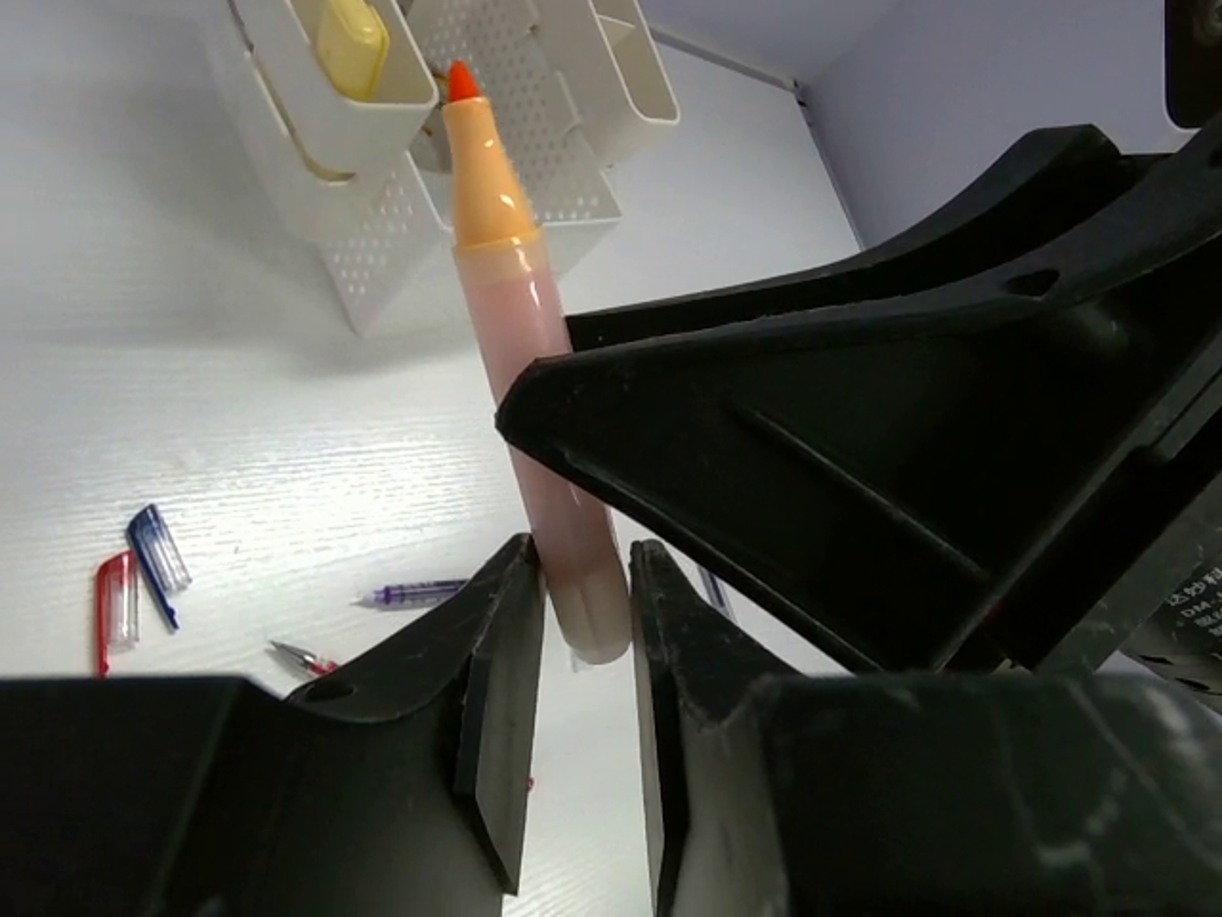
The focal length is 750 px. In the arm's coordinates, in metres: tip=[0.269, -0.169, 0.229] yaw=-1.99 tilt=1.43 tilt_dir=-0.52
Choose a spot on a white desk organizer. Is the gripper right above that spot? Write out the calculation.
White desk organizer: pixel (569, 75)
Spot straight below the gripper: (587, 550)
Gap right in the image ≈ 0.048 m (as if seen from straight overhead; perspective puts the point's pixel left of the landing spot)
Gap up in the image ≈ 0.313 m
Image right, in the arm's axes = (cos(yaw), sin(yaw)) = (cos(-1.99), sin(-1.99)) = (-0.407, -0.913)
Image up, in the arm's axes = (-sin(yaw), cos(yaw)) = (0.913, -0.407)
Move = gap right × image right + gap up × image up = 0.048 × (-0.407, -0.913) + 0.313 × (0.913, -0.407) = (0.266, -0.171) m
Goal = tip + move = (0.269, -0.169) + (0.266, -0.171) = (0.535, -0.340) m
Length of the move = √(0.266² + (-0.171)²) = 0.316 m
Lined up (within 0.02 m)? 0.316 ≥ 0.02, so no
